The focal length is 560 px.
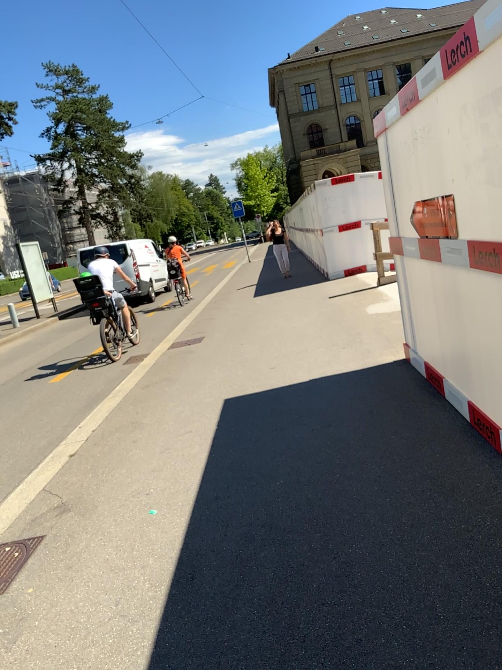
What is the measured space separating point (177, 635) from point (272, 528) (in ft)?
2.38

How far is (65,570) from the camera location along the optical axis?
2766 mm

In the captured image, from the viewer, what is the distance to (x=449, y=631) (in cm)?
187

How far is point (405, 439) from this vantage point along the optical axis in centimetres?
343

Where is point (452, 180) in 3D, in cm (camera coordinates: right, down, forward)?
(106, -81, 298)

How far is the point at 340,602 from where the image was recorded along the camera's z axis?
2.12m

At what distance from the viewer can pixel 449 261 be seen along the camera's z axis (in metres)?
3.21

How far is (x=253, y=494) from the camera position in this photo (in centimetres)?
311

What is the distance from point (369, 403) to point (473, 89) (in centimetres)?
235

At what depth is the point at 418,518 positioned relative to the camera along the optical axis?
8.38ft

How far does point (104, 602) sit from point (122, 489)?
1.22m

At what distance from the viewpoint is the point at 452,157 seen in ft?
9.57

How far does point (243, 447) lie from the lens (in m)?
3.83

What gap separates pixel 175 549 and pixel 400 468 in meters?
1.27

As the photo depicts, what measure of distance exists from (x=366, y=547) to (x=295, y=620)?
1.63 feet

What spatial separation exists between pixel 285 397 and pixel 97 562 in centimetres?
228

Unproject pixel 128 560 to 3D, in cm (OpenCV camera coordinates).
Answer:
(-60, 110, 273)

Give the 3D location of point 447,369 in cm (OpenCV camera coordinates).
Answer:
(128, 24, 369)
